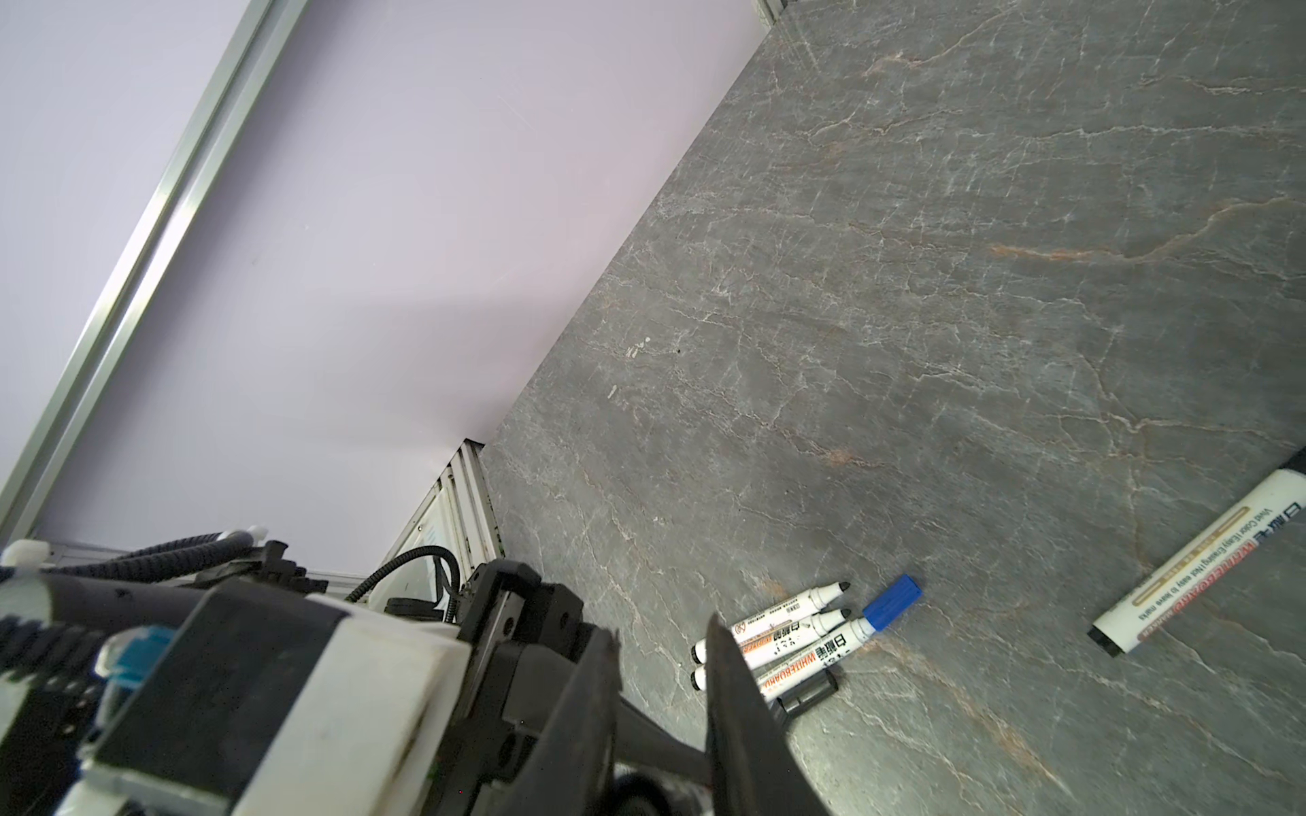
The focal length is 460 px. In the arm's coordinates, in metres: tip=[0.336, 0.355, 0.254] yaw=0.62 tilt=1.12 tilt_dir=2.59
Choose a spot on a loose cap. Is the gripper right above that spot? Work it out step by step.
Loose cap: at (807, 695)
Going straight down, the gripper lands at: (927, 659)
Error right in the picture ≈ -0.070 m
Error up in the picture ≈ -0.017 m
Picture right, in the arm's axes = (cos(yaw), sin(yaw)) = (cos(0.62), sin(0.62)) = (0.814, 0.581)
Picture up, in the arm's axes = (-sin(yaw), cos(yaw)) = (-0.581, 0.814)
Move = error right * picture right + error up * picture up = -0.070 * (0.814, 0.581) + (-0.017) * (-0.581, 0.814) = (-0.047, -0.055) m
Target = tip + move = (0.336, 0.355) + (-0.047, -0.055) = (0.289, 0.300) m
Distance to move = sqrt((-0.047)^2 + (-0.055)^2) = 0.072 m
Lined up (within 0.02 m)? 0.072 >= 0.02, so no
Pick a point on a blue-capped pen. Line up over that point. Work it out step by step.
Blue-capped pen: at (824, 648)
Going straight down, the gripper lands at: (927, 659)
Error right in the picture ≈ -0.053 m
Error up in the picture ≈ 0.006 m
Picture right, in the arm's axes = (cos(yaw), sin(yaw)) = (cos(0.62), sin(0.62)) = (0.814, 0.581)
Picture up, in the arm's axes = (-sin(yaw), cos(yaw)) = (-0.581, 0.814)
Move = error right * picture right + error up * picture up = -0.053 * (0.814, 0.581) + 0.006 * (-0.581, 0.814) = (-0.047, -0.026) m
Target = tip + move = (0.336, 0.355) + (-0.047, -0.026) = (0.289, 0.329) m
Distance to move = sqrt((-0.047)^2 + (-0.026)^2) = 0.054 m
Lined up already (within 0.02 m)? 0.054 >= 0.02, so no
